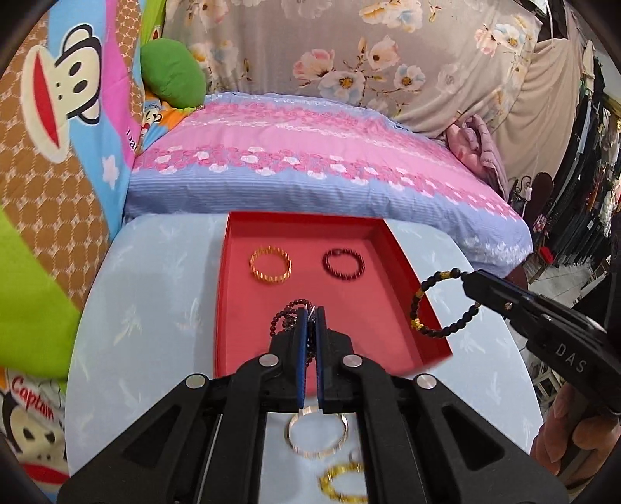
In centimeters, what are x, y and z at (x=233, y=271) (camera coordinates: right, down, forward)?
(-10.1, 2.5, 30.3)

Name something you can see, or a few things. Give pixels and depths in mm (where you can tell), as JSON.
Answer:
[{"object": "red tray", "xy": [233, 295], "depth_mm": 278}, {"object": "dark purple bead bracelet", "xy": [285, 316]}, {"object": "silver bangle", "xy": [317, 434]}, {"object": "gold bangle", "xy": [269, 265]}, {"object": "green cushion", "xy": [172, 77], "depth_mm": 523}, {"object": "dark red bead bracelet", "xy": [344, 263]}]

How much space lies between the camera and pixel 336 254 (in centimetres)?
35.8

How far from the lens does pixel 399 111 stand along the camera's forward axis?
104.5cm

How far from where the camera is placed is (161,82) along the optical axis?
19.62 inches

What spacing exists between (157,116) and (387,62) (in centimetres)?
99.3

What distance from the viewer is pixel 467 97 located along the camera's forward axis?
0.84m

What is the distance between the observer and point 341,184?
17.99 inches

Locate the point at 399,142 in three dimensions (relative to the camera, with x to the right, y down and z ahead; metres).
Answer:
(0.358, -0.440, 0.845)

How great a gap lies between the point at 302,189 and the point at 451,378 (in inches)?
15.57

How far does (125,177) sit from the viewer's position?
0.33 meters

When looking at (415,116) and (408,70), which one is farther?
(415,116)

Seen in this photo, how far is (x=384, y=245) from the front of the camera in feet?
1.20

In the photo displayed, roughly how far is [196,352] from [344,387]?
21.1 cm

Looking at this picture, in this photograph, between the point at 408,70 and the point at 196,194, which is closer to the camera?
the point at 196,194

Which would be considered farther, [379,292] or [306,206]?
[306,206]

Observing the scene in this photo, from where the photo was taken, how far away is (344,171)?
1.666ft

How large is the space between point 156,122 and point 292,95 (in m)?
0.69
